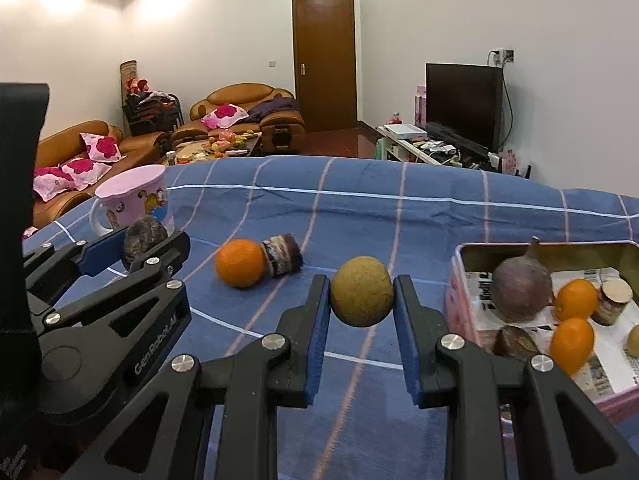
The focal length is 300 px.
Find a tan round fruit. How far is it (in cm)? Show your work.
Position in the image: (363, 298)
Edge pixels: (330, 291), (393, 291)
Apparent span = 393 − 330 = 63 px
Actual span ≈ 2.4 cm
Distance from the camera = focal length × actual span ÷ apparent span = 300 × 2.4 ÷ 63 = 11.4 cm
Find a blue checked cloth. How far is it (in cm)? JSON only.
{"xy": [454, 222], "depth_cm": 28.5}
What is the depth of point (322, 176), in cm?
34.2
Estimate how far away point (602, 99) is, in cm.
84.6
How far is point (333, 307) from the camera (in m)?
0.11
